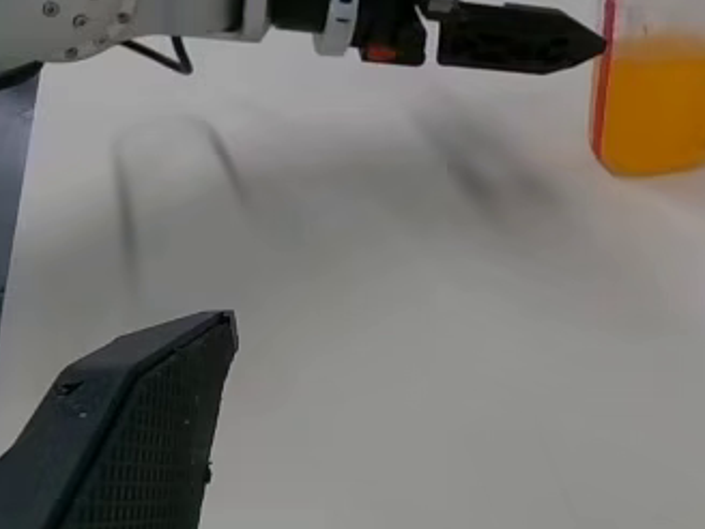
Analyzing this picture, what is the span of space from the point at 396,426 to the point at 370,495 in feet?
0.097

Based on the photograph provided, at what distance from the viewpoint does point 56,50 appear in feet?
1.090

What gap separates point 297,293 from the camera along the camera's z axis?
0.356 m

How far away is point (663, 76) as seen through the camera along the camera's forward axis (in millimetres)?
378

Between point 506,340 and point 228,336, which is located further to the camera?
point 506,340

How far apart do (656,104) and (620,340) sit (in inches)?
5.23

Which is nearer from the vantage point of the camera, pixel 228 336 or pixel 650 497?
pixel 228 336

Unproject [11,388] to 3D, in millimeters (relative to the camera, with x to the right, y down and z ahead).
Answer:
(-126, 46, 332)

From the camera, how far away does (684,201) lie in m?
0.386

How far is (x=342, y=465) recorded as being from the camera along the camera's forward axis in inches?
11.11

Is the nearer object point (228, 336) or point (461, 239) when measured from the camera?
point (228, 336)

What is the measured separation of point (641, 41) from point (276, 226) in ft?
0.608

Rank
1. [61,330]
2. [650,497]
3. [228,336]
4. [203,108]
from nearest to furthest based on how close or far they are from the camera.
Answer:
[228,336], [650,497], [61,330], [203,108]

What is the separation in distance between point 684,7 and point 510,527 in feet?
0.789

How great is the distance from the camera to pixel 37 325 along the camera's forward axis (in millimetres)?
360

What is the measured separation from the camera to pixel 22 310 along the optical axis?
368 millimetres

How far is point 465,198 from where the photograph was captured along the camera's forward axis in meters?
0.403

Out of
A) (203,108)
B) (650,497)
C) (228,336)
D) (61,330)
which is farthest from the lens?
(203,108)

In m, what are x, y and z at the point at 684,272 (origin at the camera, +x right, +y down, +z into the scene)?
(0.139, 0.003, 0.345)

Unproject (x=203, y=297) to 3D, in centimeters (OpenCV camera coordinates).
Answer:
(-6.1, 1.4, 36.0)

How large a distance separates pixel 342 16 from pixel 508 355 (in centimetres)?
15.3

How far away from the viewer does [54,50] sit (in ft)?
1.089

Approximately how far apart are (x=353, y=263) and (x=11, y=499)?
0.306 m
